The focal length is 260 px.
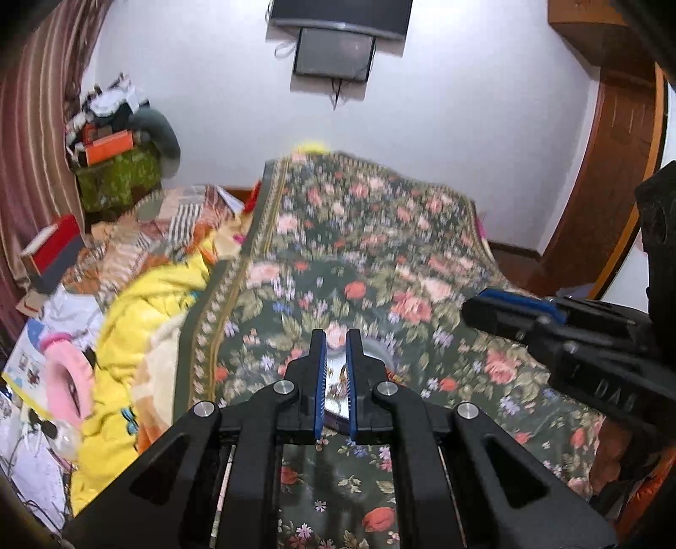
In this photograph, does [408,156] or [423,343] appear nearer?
[423,343]

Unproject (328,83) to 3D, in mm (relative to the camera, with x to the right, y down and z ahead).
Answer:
(-58, -1021, 1134)

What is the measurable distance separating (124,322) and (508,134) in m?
2.047

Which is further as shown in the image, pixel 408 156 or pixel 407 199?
pixel 408 156

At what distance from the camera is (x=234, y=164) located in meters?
1.382

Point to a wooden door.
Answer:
(609, 178)

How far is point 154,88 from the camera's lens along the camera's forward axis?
963 mm

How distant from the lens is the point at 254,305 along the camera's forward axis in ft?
0.978

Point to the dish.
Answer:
[377, 352]

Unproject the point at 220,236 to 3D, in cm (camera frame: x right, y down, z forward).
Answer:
(-26.9, -8.2, 54.3)

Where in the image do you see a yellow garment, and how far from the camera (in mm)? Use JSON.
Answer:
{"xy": [143, 320], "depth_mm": 300}

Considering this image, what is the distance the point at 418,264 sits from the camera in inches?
18.66

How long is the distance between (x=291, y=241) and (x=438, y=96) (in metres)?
1.340

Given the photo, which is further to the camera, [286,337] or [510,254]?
[510,254]

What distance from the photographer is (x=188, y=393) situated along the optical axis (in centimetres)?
22.3

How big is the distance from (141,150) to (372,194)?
1303 mm

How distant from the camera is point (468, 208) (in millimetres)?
838

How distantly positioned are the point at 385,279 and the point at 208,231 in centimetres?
68.7

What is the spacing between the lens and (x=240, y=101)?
1.149 meters

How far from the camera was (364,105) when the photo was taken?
1226mm
